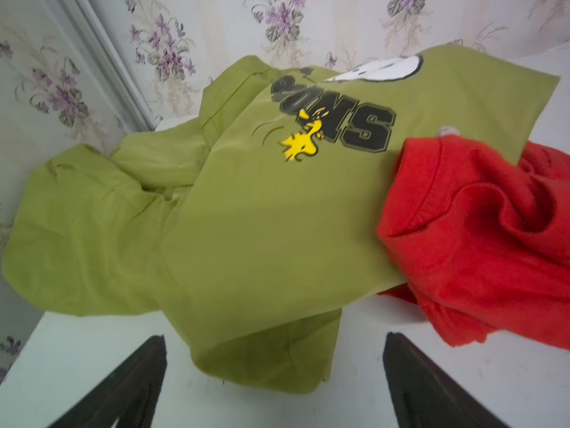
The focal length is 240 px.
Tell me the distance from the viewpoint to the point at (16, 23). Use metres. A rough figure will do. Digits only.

0.30

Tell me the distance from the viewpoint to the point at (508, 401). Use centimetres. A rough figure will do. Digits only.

16

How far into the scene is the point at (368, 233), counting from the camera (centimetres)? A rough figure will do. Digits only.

16

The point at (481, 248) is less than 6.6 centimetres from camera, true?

nope

